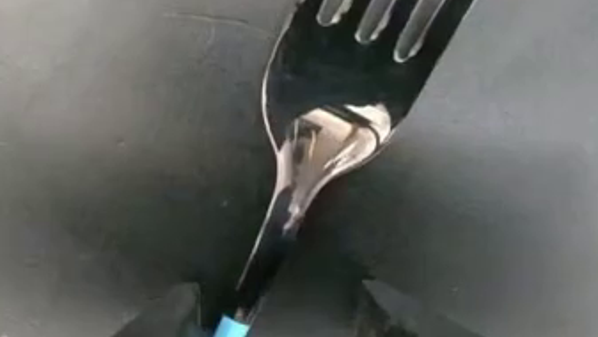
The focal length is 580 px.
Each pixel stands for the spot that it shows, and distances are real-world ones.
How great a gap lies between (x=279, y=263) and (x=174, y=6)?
47 mm

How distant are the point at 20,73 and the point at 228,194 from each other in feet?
0.131

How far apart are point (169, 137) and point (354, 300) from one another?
0.043 meters

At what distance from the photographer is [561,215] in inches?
4.11

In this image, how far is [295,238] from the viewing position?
100 millimetres

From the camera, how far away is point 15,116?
0.092 meters

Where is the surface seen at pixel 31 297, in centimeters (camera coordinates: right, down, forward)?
(-4.9, 2.3, 9.7)

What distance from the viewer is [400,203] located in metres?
0.101

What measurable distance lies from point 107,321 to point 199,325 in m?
0.019

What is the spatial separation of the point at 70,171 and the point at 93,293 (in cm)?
2.3

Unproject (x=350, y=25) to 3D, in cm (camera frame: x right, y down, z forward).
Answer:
(0.8, -2.3, 9.5)

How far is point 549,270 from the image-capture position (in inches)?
4.17

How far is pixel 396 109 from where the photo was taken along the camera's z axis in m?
0.098

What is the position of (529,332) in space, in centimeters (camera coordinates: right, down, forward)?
(4.1, 3.0, 10.8)

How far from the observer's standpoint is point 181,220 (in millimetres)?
98

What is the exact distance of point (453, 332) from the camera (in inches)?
3.26

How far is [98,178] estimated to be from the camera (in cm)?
9.5

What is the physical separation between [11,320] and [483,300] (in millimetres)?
86
